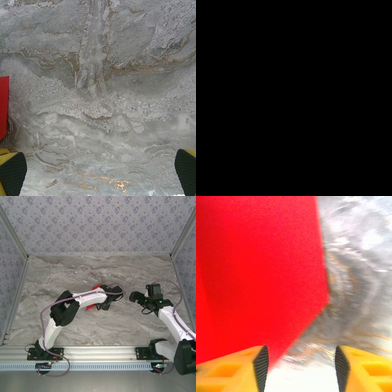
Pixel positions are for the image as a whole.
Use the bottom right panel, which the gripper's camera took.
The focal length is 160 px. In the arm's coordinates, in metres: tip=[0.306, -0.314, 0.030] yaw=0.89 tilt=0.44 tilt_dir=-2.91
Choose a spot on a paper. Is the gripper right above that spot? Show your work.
Paper: at (248, 277)
Where the gripper would land: (307, 345)
Gap right in the picture ≈ -0.040 m
Gap up in the picture ≈ 0.043 m
Picture right, in the arm's axes = (cos(yaw), sin(yaw)) = (cos(0.89), sin(0.89)) = (0.629, 0.777)
Picture up, in the arm's axes = (-sin(yaw), cos(yaw)) = (-0.777, 0.629)
Move = gap right × picture right + gap up × picture up = -0.040 × (0.629, 0.777) + 0.043 × (-0.777, 0.629) = (-0.059, -0.004) m
Target = tip + move = (0.306, -0.314) + (-0.059, -0.004) = (0.247, -0.318) m
Distance to move = √((-0.059)² + (-0.004)²) = 0.059 m
Lined up (within 0.02 m)? 0.059 ≥ 0.02, so no
